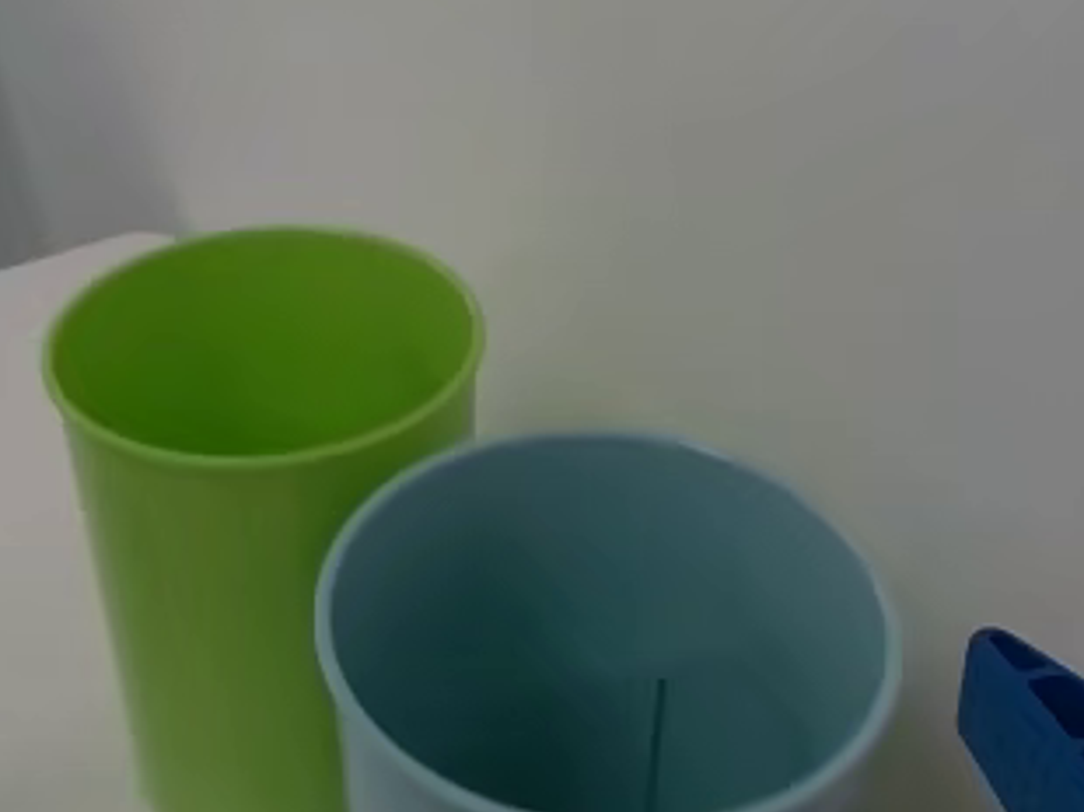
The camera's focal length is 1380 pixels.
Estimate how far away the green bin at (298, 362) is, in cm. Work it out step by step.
True size ~ 24.6 cm
Edge pixels: (143, 789), (302, 230)
Size in the image = sqrt((302 - 143)**2 + (789 - 230)**2) = 581 px
Distance = focal length * true size / size in the image = 1380 * 24.6 / 581 = 58.4 cm
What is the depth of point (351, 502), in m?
0.46
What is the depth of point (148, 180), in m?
1.09
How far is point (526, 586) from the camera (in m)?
0.47
